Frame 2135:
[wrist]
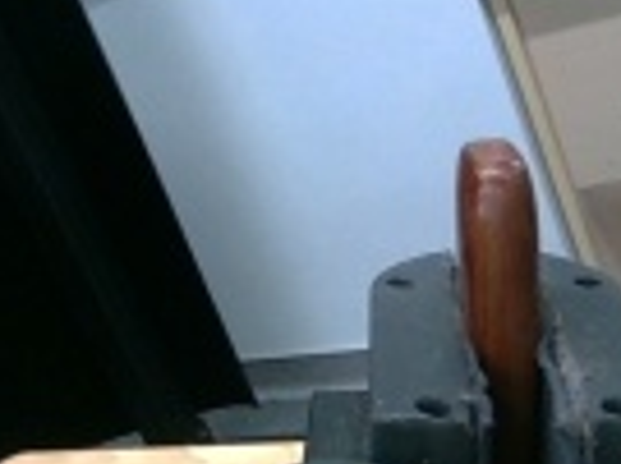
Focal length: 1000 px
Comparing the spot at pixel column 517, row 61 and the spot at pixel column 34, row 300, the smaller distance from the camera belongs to the spot at pixel column 517, row 61.
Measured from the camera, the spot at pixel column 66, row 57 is 5 ft away.
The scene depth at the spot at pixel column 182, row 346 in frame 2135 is 6 ft.
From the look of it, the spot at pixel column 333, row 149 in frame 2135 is 6 ft from the camera.
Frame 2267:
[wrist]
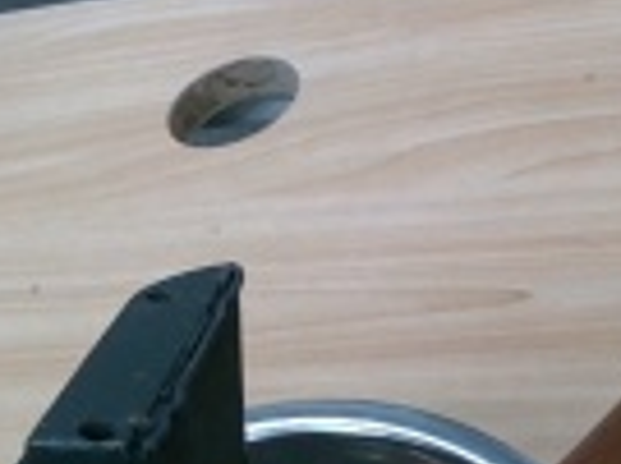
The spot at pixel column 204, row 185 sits 1 ft from the camera.
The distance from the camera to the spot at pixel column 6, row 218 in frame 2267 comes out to 1 ft.
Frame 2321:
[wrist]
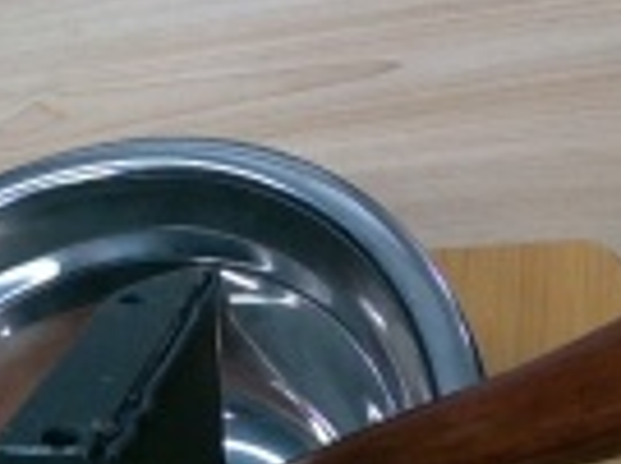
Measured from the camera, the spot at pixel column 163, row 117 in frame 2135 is 6 ft away.
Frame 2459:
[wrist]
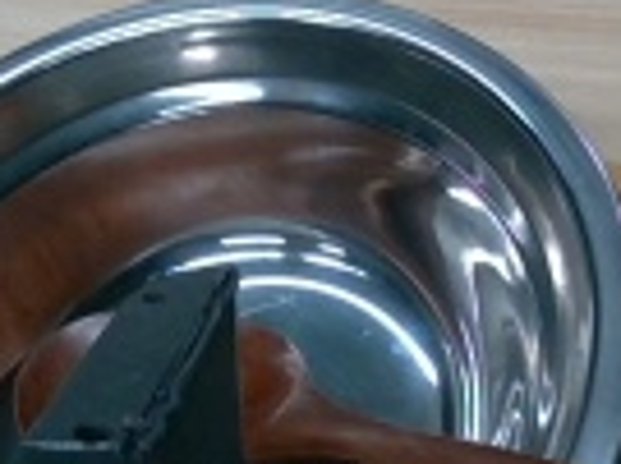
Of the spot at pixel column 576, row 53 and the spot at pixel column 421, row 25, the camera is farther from the spot at pixel column 576, row 53.
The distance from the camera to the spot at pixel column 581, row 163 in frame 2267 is 1 ft.
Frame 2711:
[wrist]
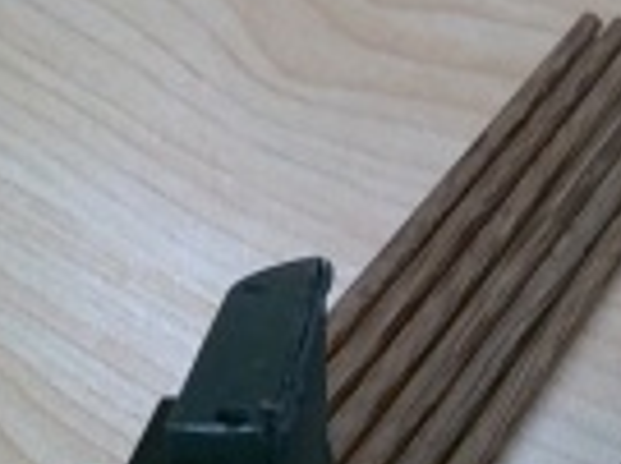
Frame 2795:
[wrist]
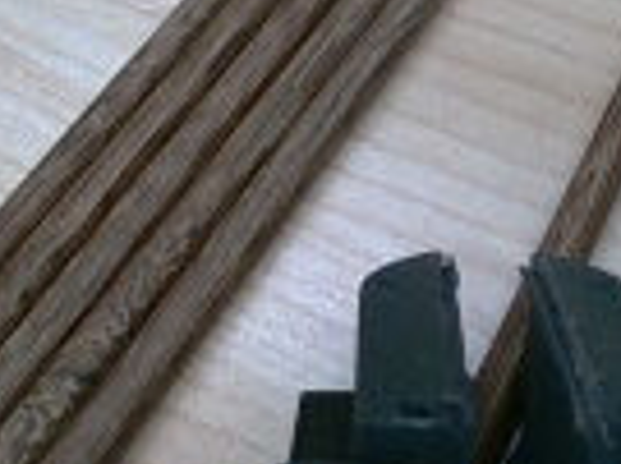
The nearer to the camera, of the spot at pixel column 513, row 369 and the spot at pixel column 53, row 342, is the spot at pixel column 513, row 369.
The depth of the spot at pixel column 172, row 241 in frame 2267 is 1 ft.
